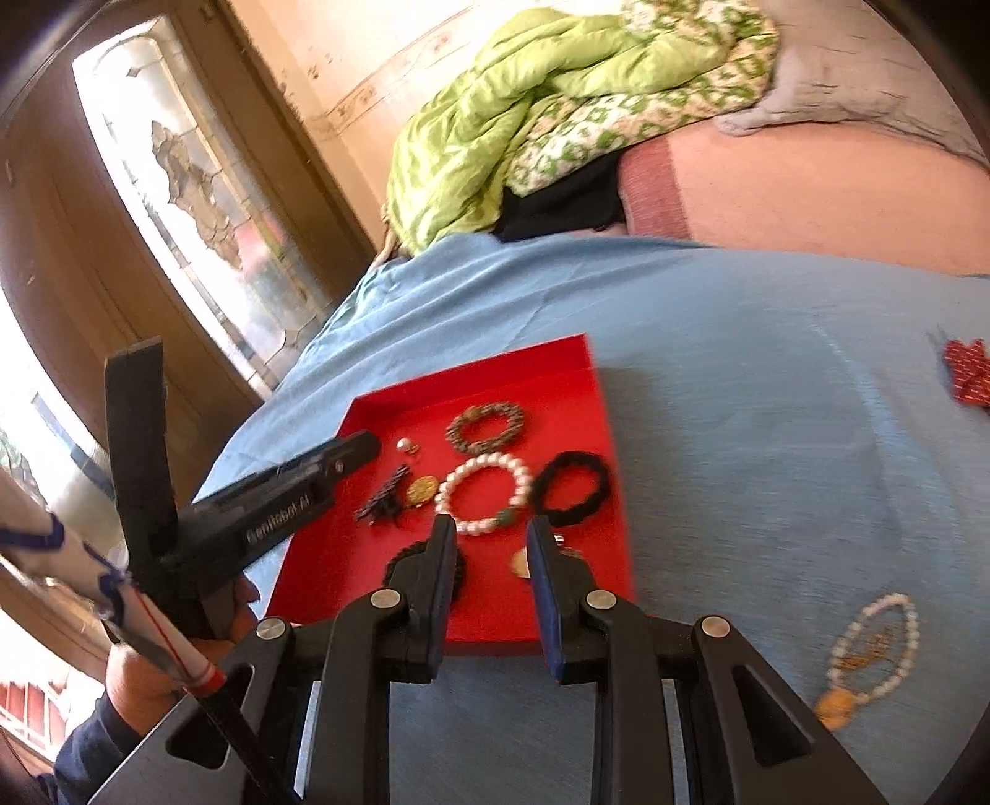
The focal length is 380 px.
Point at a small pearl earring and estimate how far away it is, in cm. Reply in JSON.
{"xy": [406, 444], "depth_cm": 32.7}
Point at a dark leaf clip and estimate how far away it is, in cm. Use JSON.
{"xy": [384, 499], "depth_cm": 28.2}
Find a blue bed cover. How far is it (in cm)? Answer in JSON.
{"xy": [774, 372], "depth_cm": 23.4}
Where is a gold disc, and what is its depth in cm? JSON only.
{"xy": [422, 490], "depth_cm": 28.5}
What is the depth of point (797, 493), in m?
0.17
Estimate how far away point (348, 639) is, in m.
0.06
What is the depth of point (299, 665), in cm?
6.1
